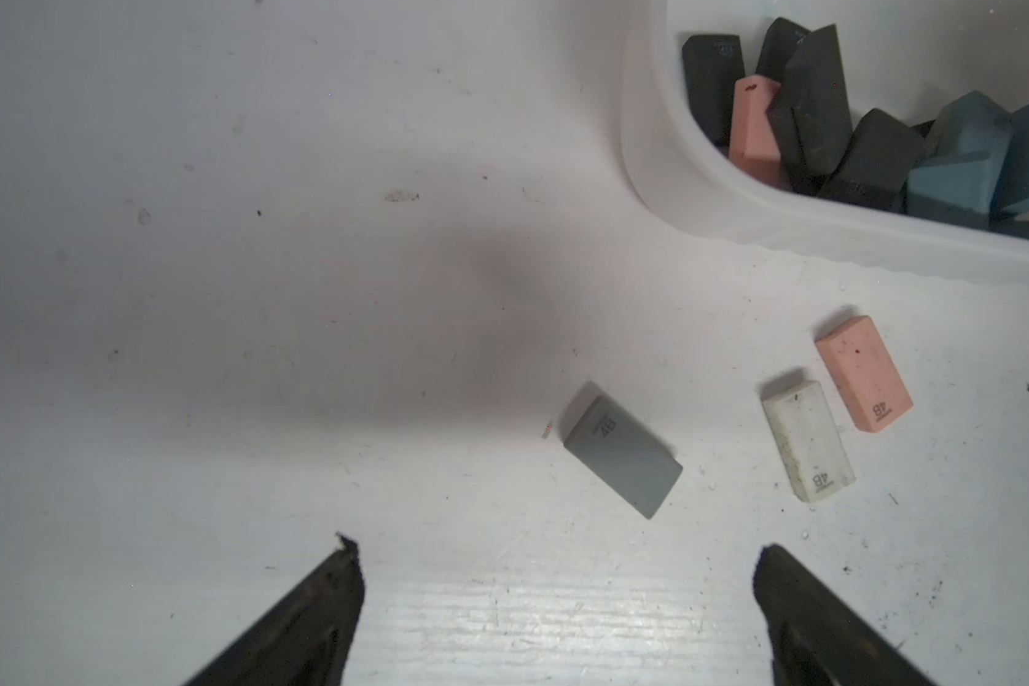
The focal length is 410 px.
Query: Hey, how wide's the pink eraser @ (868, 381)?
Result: 27 millimetres
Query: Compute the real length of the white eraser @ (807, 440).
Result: 46 millimetres
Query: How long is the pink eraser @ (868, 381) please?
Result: 47 millimetres
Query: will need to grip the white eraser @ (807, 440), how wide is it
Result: 26 millimetres
